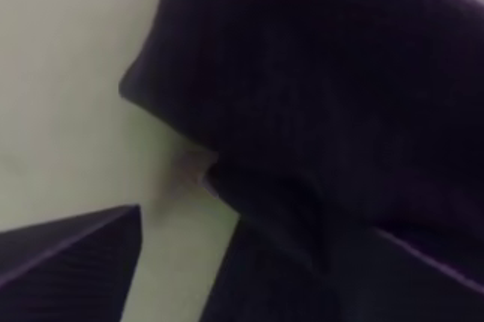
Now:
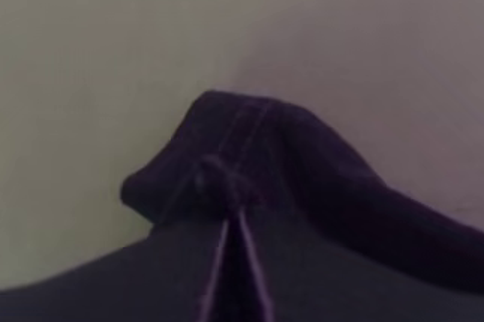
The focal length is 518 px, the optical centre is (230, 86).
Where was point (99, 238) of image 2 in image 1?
[48, 45]
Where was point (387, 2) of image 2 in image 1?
out of view
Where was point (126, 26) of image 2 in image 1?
out of view
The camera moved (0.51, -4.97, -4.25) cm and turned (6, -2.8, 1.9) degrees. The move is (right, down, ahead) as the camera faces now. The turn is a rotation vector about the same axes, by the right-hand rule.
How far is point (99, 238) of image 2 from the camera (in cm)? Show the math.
Same point in image 1: (48, 45)
Lens distortion: too large to triangulate
Depth ~ 17.4 cm
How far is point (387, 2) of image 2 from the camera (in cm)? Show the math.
Same point in image 1: out of view, so can't triangulate
Depth ~ 19.7 cm
